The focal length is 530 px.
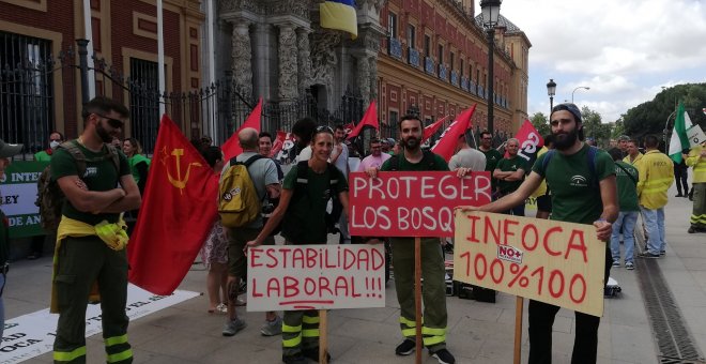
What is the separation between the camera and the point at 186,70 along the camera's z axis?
13.9m

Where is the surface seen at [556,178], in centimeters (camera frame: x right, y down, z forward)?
(128, -2, 332)

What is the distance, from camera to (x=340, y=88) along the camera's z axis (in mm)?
19750

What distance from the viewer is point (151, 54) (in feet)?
42.3

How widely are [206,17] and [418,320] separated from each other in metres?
12.7

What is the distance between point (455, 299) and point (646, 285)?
8.36 feet

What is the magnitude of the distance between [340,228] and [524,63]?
205 ft

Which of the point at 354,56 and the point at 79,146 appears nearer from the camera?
the point at 79,146

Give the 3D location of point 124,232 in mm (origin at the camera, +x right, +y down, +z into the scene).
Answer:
(-1441, 321, 3322)

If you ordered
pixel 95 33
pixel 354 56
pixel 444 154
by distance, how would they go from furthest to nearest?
pixel 354 56 > pixel 95 33 > pixel 444 154

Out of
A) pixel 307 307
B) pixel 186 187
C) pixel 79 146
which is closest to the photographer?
pixel 79 146

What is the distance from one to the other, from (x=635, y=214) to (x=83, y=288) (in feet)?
22.3

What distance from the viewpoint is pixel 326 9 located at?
54.7 ft

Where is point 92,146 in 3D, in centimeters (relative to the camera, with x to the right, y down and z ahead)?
(-155, -21, 313)

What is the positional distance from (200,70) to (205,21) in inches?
52.6

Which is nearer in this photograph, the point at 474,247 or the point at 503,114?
the point at 474,247

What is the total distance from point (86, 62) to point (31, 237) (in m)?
2.62

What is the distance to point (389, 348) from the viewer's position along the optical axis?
4250mm

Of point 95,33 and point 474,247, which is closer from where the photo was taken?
point 474,247

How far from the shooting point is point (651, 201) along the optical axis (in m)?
7.88

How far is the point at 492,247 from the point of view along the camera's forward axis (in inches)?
132

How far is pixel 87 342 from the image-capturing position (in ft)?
14.2

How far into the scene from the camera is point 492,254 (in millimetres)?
3367
